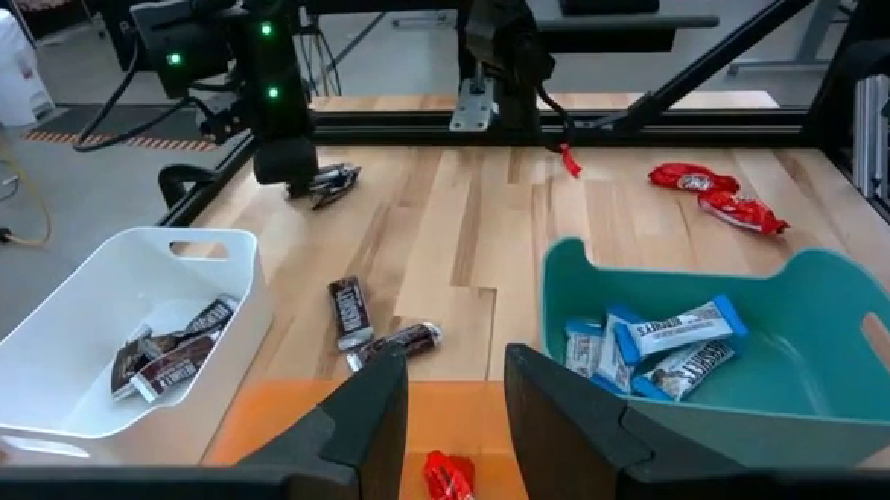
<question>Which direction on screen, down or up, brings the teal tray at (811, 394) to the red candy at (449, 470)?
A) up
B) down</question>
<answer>B</answer>
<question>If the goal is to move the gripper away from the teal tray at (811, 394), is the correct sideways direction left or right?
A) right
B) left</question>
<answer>B</answer>
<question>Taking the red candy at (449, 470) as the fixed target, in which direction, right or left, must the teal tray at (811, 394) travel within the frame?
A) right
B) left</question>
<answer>B</answer>
